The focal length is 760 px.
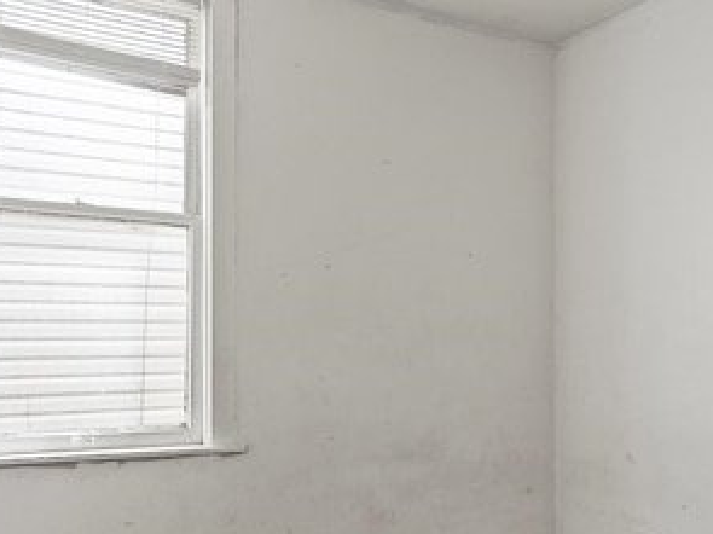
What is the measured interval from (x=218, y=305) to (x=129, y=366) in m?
0.39

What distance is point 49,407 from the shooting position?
8.04 ft

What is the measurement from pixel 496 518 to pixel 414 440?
564 mm

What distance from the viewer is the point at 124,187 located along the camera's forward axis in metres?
2.66

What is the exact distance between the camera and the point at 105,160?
2.63 metres

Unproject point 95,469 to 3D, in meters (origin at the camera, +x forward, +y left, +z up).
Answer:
(2.47, 0.88, -0.69)

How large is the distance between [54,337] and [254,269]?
76 centimetres

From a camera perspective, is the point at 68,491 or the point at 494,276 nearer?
the point at 68,491

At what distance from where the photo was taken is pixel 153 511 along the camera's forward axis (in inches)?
101

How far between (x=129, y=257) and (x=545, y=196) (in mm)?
1948

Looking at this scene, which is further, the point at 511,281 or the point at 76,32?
the point at 511,281

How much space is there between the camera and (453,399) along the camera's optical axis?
10.7 ft

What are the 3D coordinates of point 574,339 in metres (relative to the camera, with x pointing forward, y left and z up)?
(3.47, -0.97, -0.34)

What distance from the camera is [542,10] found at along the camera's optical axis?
3343 millimetres

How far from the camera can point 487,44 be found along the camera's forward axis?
3.49m

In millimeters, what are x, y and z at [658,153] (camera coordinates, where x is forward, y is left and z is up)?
(3164, -1204, 445)

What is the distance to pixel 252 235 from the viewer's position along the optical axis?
2.84 metres

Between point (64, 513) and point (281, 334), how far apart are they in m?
0.99

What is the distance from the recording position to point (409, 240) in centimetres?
322

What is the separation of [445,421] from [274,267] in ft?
3.34

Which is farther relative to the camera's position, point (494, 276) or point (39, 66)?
point (494, 276)
